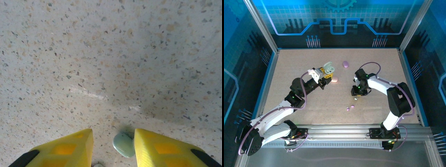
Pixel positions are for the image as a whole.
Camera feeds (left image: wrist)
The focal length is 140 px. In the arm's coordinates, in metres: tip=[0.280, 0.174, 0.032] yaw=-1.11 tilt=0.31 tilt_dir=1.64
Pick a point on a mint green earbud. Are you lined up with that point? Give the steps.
Mint green earbud: pixel (123, 144)
Going straight down, the gripper lands at: (121, 117)
Offset right in the image ~ 0.004 m
Offset up in the image ~ -0.019 m
Image right, in the arm's axes = (cos(yaw), sin(yaw)) = (cos(-1.11), sin(-1.11)) = (0.445, -0.896)
Image up, in the arm's axes = (-sin(yaw), cos(yaw)) = (0.896, 0.445)
Move = offset right * image right + offset up * image up = 0.004 * (0.445, -0.896) + (-0.019) * (0.896, 0.445) = (-0.015, -0.012) m
New position = tip + move = (0.280, 0.174) + (-0.015, -0.012) = (0.265, 0.162) m
Length of the move = sqrt((-0.015)**2 + (-0.012)**2) = 0.019 m
Lined up (within 0.02 m)? 0.019 < 0.02, so yes
